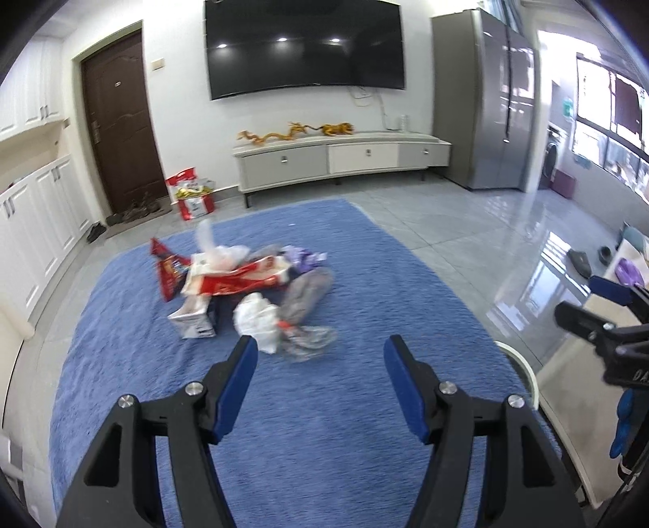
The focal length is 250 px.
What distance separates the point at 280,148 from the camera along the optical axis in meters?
1.483

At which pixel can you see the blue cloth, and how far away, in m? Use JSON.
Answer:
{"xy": [325, 427], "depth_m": 0.188}

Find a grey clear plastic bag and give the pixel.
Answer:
[304, 309]

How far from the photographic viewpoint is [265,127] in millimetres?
1600

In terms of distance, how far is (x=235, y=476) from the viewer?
0.488 ft

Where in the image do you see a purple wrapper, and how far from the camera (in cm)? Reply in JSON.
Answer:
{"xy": [302, 260], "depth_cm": 32.8}

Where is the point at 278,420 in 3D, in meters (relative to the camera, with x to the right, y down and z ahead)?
(-0.038, 0.131, 0.194)

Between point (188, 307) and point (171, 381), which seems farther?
point (188, 307)

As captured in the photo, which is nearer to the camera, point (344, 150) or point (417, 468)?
point (417, 468)

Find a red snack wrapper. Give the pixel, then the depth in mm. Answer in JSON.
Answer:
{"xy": [243, 280], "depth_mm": 284}

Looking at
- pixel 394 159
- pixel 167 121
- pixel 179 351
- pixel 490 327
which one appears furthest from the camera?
pixel 394 159

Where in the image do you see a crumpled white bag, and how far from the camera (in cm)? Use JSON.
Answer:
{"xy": [260, 321], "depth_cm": 25.5}

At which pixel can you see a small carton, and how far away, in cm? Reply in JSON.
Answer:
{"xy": [195, 321], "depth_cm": 24.9}

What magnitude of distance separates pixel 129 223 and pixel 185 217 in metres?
0.799

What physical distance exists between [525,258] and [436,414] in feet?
5.061

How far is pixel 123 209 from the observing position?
79.09 inches

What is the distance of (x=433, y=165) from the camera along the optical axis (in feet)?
6.228

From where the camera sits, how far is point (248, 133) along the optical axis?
147.7 centimetres

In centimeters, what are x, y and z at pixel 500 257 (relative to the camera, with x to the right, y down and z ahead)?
(97.6, -8.8, 110.0)

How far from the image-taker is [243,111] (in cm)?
147.1

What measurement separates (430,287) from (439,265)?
0.866 metres

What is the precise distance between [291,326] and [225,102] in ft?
6.023

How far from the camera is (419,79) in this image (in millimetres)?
1609
